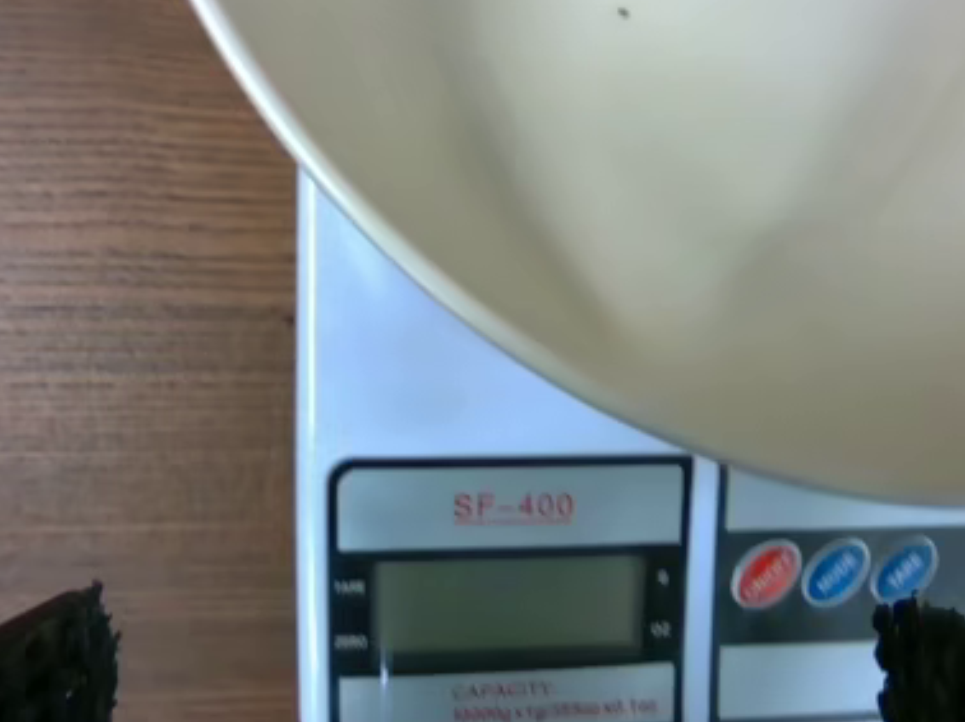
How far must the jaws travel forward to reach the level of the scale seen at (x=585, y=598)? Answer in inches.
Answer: 2.0 inches
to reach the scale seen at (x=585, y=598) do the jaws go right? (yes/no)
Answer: yes
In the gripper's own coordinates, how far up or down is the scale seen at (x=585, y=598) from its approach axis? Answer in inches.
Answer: down: 1.5 inches
